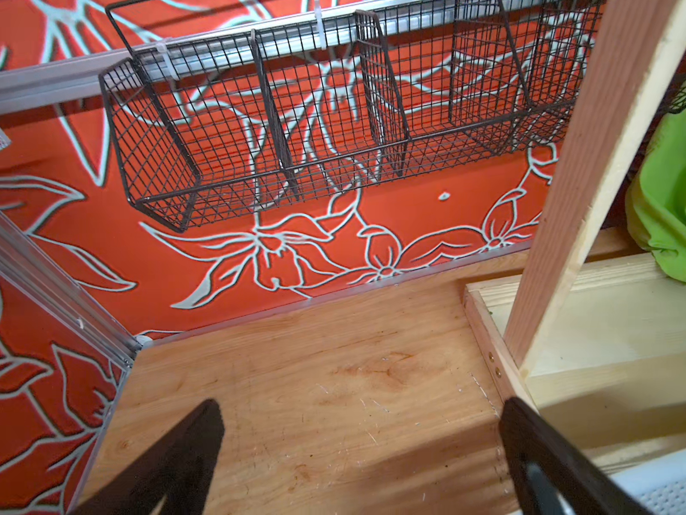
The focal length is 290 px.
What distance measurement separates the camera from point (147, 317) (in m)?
0.53

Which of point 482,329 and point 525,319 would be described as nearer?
point 525,319

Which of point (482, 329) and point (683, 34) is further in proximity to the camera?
point (482, 329)

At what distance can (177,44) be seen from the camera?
26.8cm

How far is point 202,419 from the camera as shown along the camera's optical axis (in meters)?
0.09

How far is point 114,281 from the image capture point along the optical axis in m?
0.48

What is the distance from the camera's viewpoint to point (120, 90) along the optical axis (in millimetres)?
285

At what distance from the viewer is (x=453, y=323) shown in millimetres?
463

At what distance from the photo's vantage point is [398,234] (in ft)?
1.70

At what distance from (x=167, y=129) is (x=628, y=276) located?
0.68 m

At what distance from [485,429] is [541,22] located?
465 mm

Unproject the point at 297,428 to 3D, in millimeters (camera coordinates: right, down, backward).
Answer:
(-60, 216, -400)

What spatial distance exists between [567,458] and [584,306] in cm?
49.2

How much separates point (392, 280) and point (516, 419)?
19.04 inches

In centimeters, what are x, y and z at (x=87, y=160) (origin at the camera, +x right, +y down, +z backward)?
(-30.3, -10.9, -35.7)

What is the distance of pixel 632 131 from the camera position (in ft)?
0.53

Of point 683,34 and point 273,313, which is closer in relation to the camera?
point 683,34

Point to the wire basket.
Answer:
(298,112)
